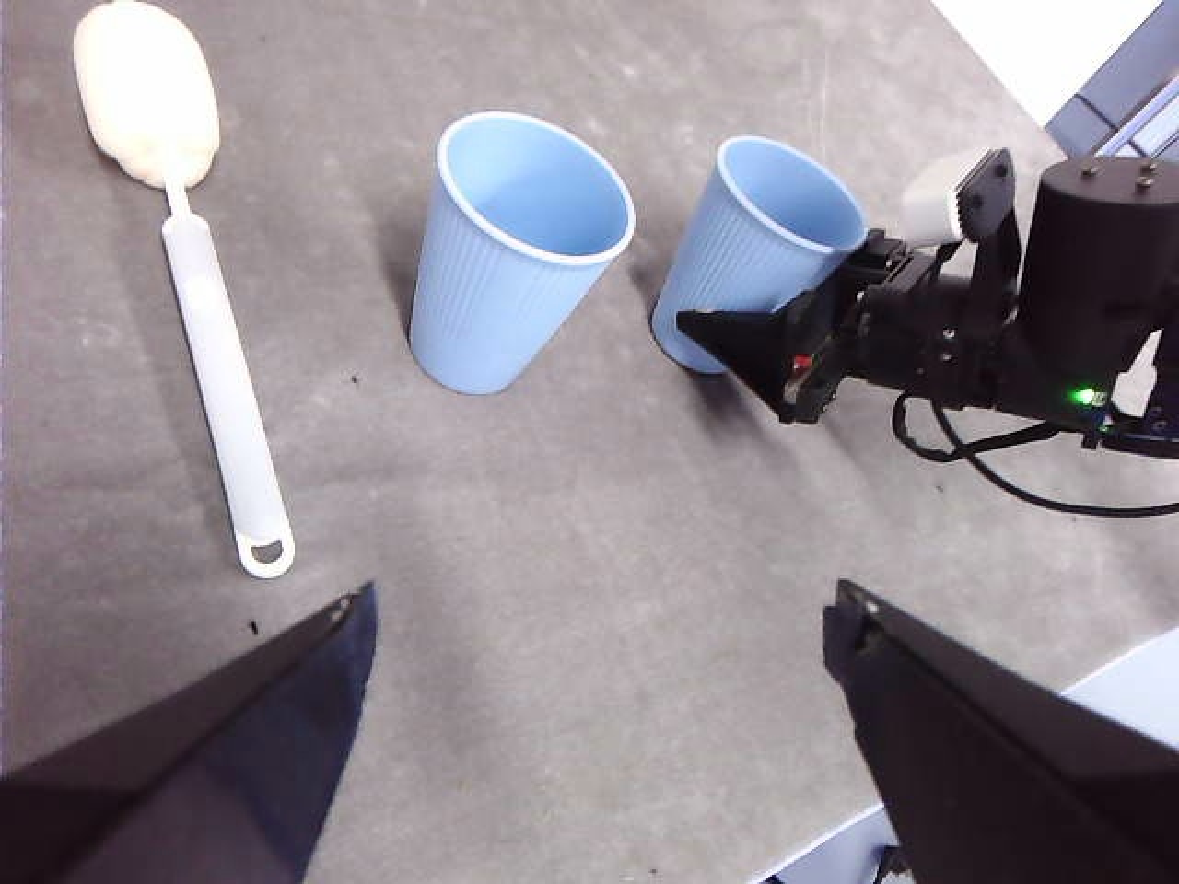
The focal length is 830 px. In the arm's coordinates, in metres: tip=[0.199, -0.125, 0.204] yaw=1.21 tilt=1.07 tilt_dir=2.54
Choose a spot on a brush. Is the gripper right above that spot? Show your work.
Brush: pixel (201, 350)
Going straight down, the gripper lands at: (366, 865)
Offset right in the image: about -0.099 m
Offset up in the image: about 0.174 m
Image right, in the arm's axes = (cos(yaw), sin(yaw)) = (cos(1.21), sin(1.21)) = (0.353, 0.936)
Image up, in the arm's axes = (-sin(yaw), cos(yaw)) = (-0.936, 0.353)
Move = offset right * image right + offset up * image up = -0.099 * (0.353, 0.936) + 0.174 * (-0.936, 0.353) = (-0.198, -0.031) m
Target = tip + move = (0.199, -0.125) + (-0.198, -0.031) = (0.001, -0.156) m
Length of the move = sqrt((-0.198)^2 + (-0.031)^2) = 0.200 m
Lined up (within 0.02 m)? 0.200 >= 0.02, so no
